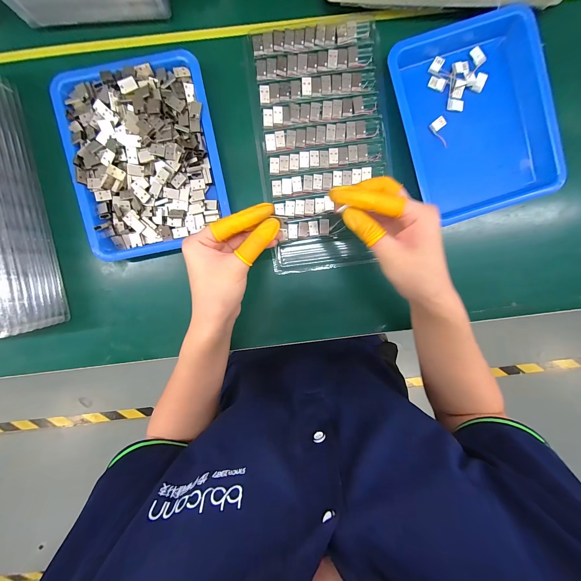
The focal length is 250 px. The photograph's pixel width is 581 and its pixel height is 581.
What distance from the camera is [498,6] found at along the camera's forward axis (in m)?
0.287

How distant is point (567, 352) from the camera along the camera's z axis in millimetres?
1438

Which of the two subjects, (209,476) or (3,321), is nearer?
(209,476)

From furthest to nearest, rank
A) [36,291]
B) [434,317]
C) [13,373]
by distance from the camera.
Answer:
[13,373] > [36,291] > [434,317]

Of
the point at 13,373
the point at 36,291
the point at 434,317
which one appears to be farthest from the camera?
the point at 13,373

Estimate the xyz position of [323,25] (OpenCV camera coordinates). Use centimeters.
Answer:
(3.9, -31.8, 30.1)

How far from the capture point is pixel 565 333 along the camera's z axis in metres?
1.419

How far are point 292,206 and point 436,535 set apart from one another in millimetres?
317

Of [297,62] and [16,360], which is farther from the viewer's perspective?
[16,360]

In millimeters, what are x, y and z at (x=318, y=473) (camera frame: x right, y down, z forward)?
(21, 133, 183)

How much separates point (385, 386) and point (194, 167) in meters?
0.346

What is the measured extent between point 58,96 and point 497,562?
0.562 m

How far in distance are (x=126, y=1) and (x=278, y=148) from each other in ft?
0.744

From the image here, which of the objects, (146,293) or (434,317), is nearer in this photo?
(434,317)

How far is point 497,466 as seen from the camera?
0.210 metres

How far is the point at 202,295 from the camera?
0.757ft

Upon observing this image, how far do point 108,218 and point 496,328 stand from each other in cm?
246.9

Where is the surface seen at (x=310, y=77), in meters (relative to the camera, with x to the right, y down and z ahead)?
(0.025, -0.258, 0.304)

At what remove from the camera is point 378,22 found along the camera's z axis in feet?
0.994

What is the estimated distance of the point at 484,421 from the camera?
280 mm

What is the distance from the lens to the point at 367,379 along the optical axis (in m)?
0.308

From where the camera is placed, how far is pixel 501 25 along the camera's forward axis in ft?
0.965

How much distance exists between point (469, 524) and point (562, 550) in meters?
0.054
